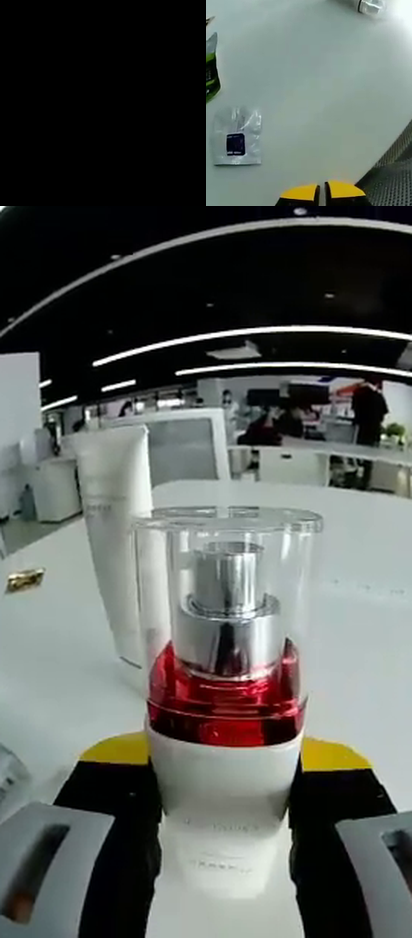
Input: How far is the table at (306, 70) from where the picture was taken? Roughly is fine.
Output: around 0.17 m
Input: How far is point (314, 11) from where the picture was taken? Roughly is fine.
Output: around 0.24 m
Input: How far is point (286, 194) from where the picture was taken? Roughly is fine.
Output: around 0.09 m
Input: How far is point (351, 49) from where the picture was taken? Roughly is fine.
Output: around 0.18 m
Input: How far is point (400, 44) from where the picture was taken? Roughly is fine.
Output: around 0.19 m
